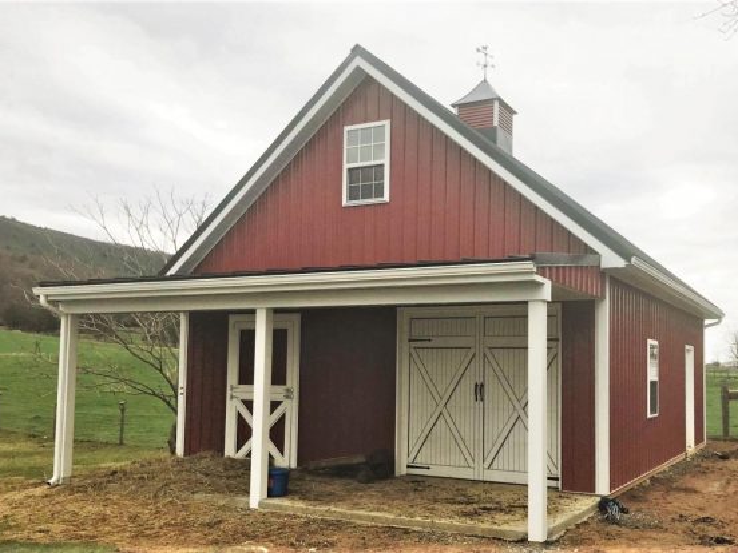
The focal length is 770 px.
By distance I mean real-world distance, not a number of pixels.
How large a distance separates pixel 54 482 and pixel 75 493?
0.87 m

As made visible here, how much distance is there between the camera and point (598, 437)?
1025 centimetres

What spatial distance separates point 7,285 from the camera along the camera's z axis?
99.4 ft

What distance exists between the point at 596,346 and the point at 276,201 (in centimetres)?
580

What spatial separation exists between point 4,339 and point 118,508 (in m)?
25.3

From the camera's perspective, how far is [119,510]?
32.2 ft

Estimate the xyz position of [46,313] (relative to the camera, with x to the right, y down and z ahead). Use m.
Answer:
(-12.85, 1.46, 30.80)

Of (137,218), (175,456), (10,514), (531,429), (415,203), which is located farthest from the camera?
(137,218)

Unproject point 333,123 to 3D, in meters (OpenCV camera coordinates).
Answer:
(-0.58, -2.50, 12.57)

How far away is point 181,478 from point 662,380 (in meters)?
8.61

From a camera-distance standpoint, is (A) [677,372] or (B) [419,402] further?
(A) [677,372]

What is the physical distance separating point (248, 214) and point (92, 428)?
38.6ft

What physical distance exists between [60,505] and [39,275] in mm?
22697

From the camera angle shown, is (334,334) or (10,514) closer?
(10,514)

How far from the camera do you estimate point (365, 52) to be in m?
11.9

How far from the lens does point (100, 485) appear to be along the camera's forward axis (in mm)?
11389

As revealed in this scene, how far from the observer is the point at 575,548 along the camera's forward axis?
768 centimetres

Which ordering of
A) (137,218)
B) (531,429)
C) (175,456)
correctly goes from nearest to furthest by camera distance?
1. (531,429)
2. (175,456)
3. (137,218)

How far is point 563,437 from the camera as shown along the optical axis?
34.4 ft

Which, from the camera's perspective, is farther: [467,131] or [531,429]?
[467,131]

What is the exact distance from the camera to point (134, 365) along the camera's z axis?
3145cm

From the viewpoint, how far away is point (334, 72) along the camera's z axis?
12.2 meters

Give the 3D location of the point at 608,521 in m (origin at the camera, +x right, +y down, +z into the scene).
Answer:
(2.82, 2.88, 9.01)
